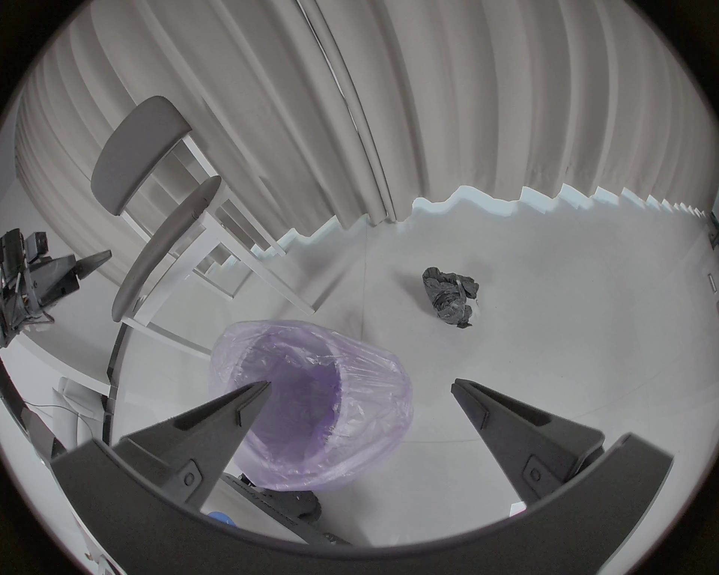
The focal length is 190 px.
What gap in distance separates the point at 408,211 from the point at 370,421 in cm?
61.5

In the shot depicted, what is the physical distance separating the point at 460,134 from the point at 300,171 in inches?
21.62

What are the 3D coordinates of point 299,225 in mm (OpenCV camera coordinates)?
(-235, -249, 739)

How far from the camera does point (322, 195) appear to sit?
72.5 centimetres

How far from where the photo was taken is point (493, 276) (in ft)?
1.524

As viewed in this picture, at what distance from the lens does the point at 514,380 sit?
0.326m

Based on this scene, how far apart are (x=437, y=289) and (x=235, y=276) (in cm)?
97.9

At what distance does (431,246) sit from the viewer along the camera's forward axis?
1.928 ft

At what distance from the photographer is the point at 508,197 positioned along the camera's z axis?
507mm

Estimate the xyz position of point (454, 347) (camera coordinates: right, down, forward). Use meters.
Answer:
(0.225, 0.140, 0.416)

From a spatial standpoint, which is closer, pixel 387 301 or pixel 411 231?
pixel 387 301

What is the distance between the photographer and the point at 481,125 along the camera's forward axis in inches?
15.85

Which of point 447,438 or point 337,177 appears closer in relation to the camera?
point 447,438

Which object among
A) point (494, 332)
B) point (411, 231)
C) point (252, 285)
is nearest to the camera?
point (494, 332)

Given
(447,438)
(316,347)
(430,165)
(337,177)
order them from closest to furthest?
(316,347) → (447,438) → (430,165) → (337,177)

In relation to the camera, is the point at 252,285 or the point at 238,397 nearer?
the point at 238,397

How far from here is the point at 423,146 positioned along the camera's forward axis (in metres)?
0.480

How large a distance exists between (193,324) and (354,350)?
1.093 meters

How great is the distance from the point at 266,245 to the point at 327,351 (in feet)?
2.540

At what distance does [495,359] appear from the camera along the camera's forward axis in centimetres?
36.6

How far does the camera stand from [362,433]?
19.3 centimetres

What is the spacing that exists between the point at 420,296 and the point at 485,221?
0.360 metres

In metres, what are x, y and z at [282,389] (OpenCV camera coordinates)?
(-0.161, 0.214, 0.365)
